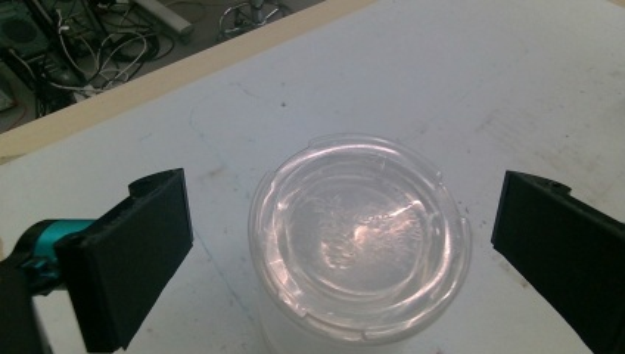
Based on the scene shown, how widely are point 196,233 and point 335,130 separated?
164 millimetres

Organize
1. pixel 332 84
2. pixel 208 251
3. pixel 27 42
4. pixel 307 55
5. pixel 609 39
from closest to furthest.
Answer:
pixel 208 251 < pixel 332 84 < pixel 307 55 < pixel 609 39 < pixel 27 42

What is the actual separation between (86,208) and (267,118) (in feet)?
0.60

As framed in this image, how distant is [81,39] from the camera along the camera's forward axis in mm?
1257

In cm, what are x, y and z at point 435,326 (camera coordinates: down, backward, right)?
(10.8, -22.6, 8.9)

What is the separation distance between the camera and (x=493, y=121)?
0.34 meters

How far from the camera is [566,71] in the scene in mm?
385

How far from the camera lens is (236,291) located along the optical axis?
0.24 metres

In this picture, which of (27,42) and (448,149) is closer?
(448,149)

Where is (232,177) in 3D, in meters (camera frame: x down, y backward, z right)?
(0.002, -0.293, -0.072)

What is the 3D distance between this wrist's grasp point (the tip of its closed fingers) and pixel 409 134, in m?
0.23

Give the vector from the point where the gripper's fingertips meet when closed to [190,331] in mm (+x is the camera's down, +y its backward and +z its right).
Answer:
(102, -110, -95)

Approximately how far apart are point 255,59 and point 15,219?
0.28m

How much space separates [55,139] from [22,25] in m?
1.08

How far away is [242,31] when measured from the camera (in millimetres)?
1315

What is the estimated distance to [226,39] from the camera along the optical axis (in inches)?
51.81

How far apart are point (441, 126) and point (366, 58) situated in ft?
0.42

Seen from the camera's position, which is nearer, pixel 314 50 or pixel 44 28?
pixel 314 50

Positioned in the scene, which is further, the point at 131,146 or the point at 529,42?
the point at 529,42

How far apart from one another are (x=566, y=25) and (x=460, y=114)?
0.26m

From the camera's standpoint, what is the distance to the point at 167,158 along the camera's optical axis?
303 mm

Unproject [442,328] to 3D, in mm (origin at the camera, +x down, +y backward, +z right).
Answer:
(108, -225, 94)

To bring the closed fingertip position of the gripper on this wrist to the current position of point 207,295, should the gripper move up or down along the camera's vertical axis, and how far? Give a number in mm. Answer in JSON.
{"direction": "down", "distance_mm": 82}

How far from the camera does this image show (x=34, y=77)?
3.679 ft

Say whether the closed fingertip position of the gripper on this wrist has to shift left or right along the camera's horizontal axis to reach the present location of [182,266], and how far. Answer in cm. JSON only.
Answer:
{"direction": "left", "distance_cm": 11.0}

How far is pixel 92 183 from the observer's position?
0.29 meters

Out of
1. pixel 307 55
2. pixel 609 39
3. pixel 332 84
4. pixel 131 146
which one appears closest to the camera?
pixel 131 146
